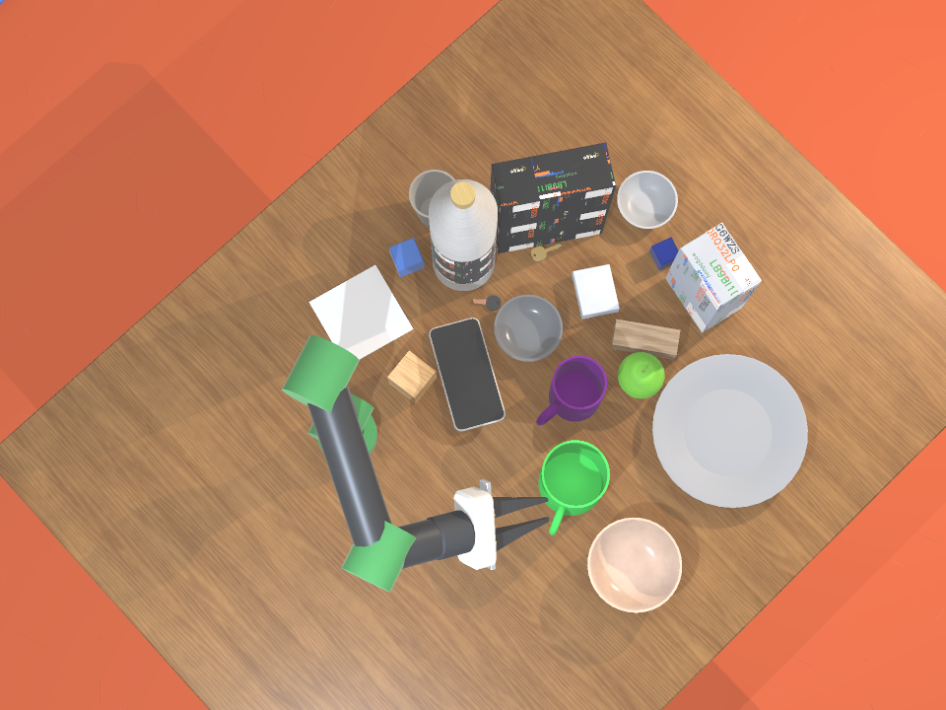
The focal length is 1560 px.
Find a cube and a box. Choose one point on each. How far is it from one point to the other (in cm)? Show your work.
Cube: at (412, 377), depth ≈ 212.4 cm
Box: at (552, 196), depth ≈ 199.6 cm
Difference across the image ≈ 29.6 cm
Depth difference = 212.4 - 199.6 = 12.8 cm
Straight-line distance = √(difference across the image² + depth difference²) = √(29.6² + 12.8²) = 32.2 cm
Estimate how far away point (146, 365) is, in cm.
217.4
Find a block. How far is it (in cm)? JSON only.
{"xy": [406, 257], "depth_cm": 216.8}
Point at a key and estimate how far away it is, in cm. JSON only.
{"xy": [542, 252], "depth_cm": 220.5}
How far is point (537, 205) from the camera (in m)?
2.017
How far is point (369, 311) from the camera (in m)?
2.187
